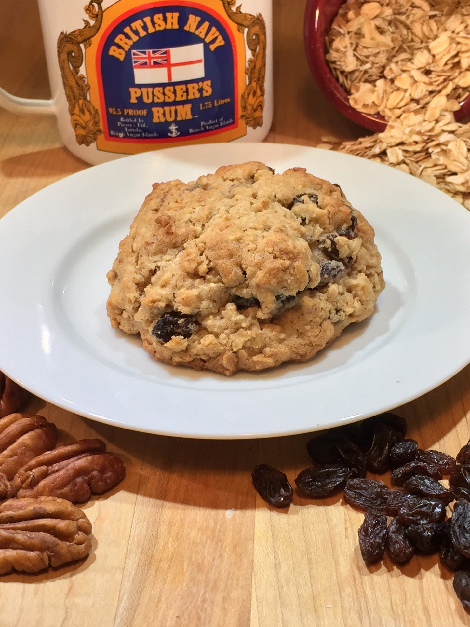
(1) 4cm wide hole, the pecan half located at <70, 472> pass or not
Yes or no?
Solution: yes
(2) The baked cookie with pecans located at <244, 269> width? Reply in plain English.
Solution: It's about 8.3cm across.
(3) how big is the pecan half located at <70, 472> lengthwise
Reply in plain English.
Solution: I'd guess 3.2cm.
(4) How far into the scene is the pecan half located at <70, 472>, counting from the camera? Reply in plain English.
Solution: It's about 28.9cm away.
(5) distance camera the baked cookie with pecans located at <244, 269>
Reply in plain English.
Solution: About 31.0cm from the camera.
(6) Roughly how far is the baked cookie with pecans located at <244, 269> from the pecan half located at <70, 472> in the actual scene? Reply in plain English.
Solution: 7.9cm or so.
